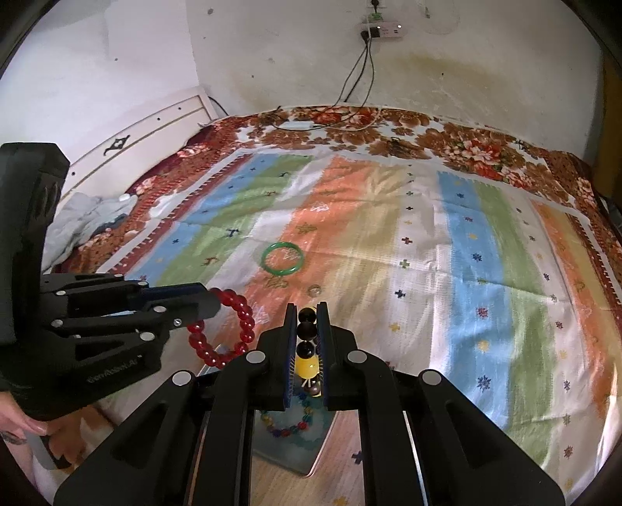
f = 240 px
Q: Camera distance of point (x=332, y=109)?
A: 90.8 cm
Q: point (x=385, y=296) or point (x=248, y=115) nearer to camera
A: point (x=385, y=296)
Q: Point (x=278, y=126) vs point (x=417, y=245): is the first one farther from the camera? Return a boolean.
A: true
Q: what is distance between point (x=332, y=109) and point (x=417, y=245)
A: 81.4 cm
